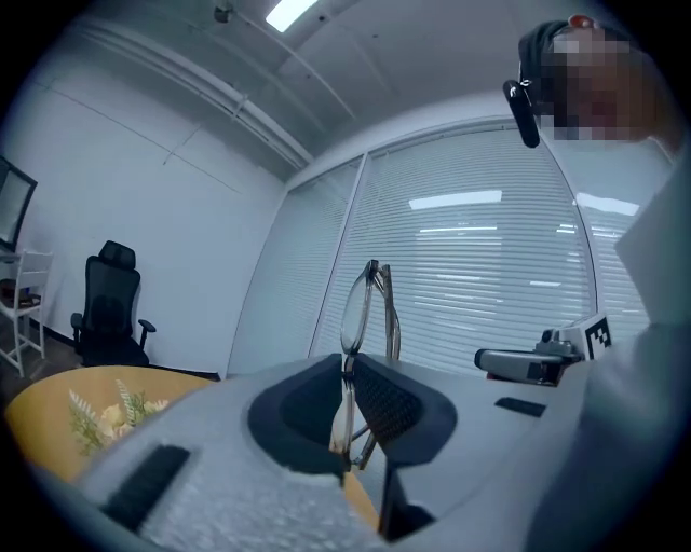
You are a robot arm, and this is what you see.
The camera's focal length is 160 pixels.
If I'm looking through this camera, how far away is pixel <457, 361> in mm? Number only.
429
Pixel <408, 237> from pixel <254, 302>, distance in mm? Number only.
1355
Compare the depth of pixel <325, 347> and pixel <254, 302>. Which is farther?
pixel <254, 302>
